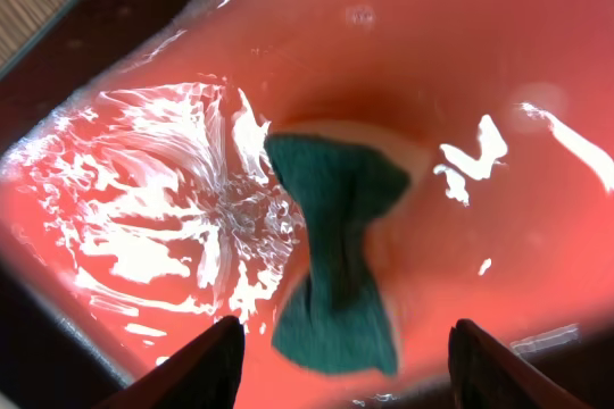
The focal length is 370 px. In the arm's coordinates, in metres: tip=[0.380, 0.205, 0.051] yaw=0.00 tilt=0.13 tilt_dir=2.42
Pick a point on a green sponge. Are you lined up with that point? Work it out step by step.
Green sponge: pixel (335, 261)
Where the gripper would land: (354, 268)
Gap right in the image ≈ -0.007 m
Gap up in the image ≈ 0.003 m
Image right, in the arm's axes = (cos(yaw), sin(yaw)) = (cos(0.00), sin(0.00)) = (1.000, 0.000)
Image up, in the arm's axes = (-sin(yaw), cos(yaw)) = (0.000, 1.000)
Move = gap right × image right + gap up × image up = -0.007 × (1.000, 0.000) + 0.003 × (0.000, 1.000) = (-0.007, 0.003) m
Goal = tip + move = (0.380, 0.205) + (-0.007, 0.003) = (0.373, 0.208) m
Length of the move = √((-0.007)² + 0.003²) = 0.008 m
Lined up (within 0.02 m)? 0.008 < 0.02, so yes
